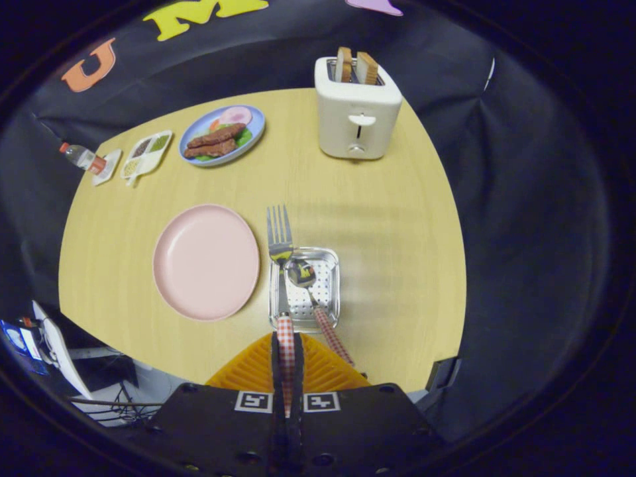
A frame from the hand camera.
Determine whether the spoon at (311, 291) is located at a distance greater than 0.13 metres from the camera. yes
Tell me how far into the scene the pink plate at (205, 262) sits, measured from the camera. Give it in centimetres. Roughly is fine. about 32 centimetres
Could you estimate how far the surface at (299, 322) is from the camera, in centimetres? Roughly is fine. about 29 centimetres
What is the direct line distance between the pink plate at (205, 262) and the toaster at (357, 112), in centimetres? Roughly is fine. about 35 centimetres
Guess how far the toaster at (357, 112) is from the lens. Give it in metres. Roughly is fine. about 0.24 metres
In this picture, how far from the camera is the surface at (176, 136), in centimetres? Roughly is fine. about 41 centimetres
